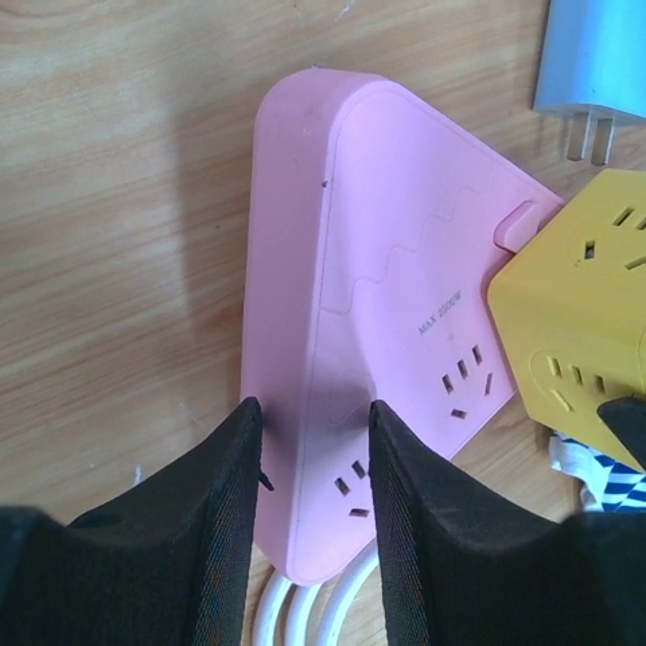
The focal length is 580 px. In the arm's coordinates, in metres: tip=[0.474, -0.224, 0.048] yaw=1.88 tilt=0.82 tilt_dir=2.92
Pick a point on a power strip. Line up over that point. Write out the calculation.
Power strip: pixel (393, 211)
Where the gripper would land: (315, 401)
Gap right in the picture ≈ 0.013 m
Gap up in the picture ≈ 0.047 m
Picture right, in the arm's axes = (cos(yaw), sin(yaw)) = (cos(1.88), sin(1.88)) = (-0.304, 0.953)
Picture up, in the arm's axes = (-sin(yaw), cos(yaw)) = (-0.953, -0.304)
Move = gap right × picture right + gap up × picture up = 0.013 × (-0.304, 0.953) + 0.047 × (-0.953, -0.304) = (-0.049, -0.002) m
New position = tip + move = (0.474, -0.224) + (-0.049, -0.002) = (0.425, -0.226) m
Length of the move = √((-0.049)² + (-0.002)²) = 0.049 m
Lined up before moving (within 0.02 m)? 0.049 ≥ 0.02, so no
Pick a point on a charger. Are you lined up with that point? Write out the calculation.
Charger: pixel (611, 37)
Where the gripper would land: (315, 401)
Gap right in the picture ≈ 0.103 m
Gap up in the picture ≈ 0.102 m
Picture right, in the arm's axes = (cos(yaw), sin(yaw)) = (cos(1.88), sin(1.88)) = (-0.304, 0.953)
Picture up, in the arm's axes = (-sin(yaw), cos(yaw)) = (-0.953, -0.304)
Move = gap right × picture right + gap up × picture up = 0.103 × (-0.304, 0.953) + 0.102 × (-0.953, -0.304) = (-0.129, 0.067) m
New position = tip + move = (0.474, -0.224) + (-0.129, 0.067) = (0.345, -0.157) m
Length of the move = √((-0.129)² + 0.067²) = 0.145 m
Lined up (within 0.02 m)? 0.145 ≥ 0.02, so no
